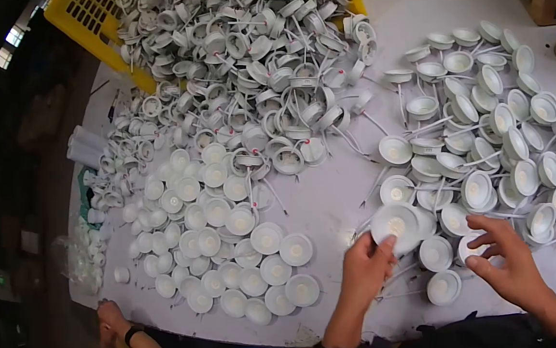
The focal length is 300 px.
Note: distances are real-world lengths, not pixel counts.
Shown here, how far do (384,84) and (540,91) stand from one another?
382 mm

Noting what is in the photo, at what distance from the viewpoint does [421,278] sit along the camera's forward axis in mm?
518

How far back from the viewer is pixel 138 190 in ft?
3.350

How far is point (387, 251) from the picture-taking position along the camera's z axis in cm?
36.7

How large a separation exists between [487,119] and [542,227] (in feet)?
0.838

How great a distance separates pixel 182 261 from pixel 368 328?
0.521 metres

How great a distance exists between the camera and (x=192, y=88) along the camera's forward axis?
892 mm

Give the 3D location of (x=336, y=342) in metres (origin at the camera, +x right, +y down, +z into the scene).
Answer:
(0.063, 0.220, 0.335)

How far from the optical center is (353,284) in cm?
35.4

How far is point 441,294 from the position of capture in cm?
47.1

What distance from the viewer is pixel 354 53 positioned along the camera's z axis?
2.375 feet

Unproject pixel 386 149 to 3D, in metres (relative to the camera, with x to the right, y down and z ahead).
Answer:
(0.227, -0.051, 0.591)

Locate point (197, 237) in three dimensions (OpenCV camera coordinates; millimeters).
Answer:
(-212, 161, 734)

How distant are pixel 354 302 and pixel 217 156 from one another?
0.586 metres

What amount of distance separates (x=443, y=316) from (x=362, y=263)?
0.290 meters

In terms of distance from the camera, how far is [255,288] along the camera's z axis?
681 mm

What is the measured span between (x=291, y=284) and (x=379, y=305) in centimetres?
19.1

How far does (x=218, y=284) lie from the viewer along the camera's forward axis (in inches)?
28.43
